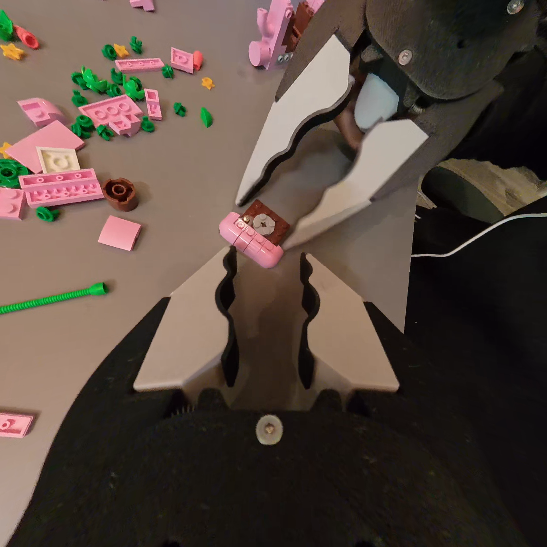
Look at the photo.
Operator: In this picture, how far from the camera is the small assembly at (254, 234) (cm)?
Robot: 15.6 centimetres
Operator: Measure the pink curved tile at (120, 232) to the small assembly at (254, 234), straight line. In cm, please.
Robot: 7.8 centimetres
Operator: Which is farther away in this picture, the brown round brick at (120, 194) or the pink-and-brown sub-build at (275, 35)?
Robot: the pink-and-brown sub-build
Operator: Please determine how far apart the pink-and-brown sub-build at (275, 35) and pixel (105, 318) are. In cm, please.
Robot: 25.0 centimetres
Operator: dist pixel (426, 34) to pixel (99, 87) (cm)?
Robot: 18.5 centimetres
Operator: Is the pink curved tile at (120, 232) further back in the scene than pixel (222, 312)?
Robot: yes
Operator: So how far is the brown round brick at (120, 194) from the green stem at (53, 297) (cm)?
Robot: 6.2 centimetres
